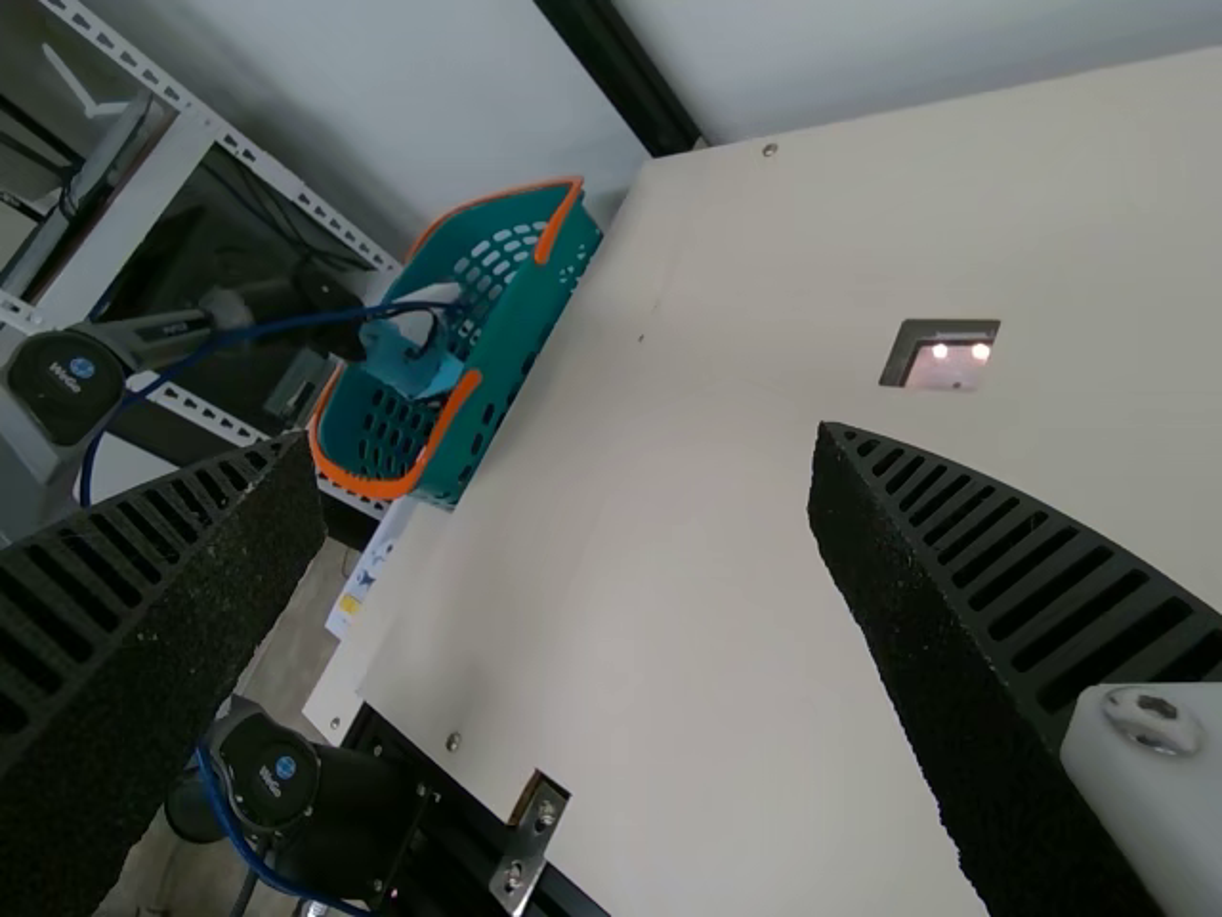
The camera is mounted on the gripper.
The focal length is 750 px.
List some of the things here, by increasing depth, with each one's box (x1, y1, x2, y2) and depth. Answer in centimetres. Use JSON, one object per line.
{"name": "metal bracket", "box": [489, 772, 569, 917], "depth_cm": 48.2}
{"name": "teal plastic basket", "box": [309, 178, 601, 506], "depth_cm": 94.3}
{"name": "metal bracket", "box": [0, 290, 48, 336], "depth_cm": 98.0}
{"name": "white perforated metal rack", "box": [0, 0, 401, 518], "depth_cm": 106.5}
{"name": "metal bracket", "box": [128, 373, 388, 520], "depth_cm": 111.4}

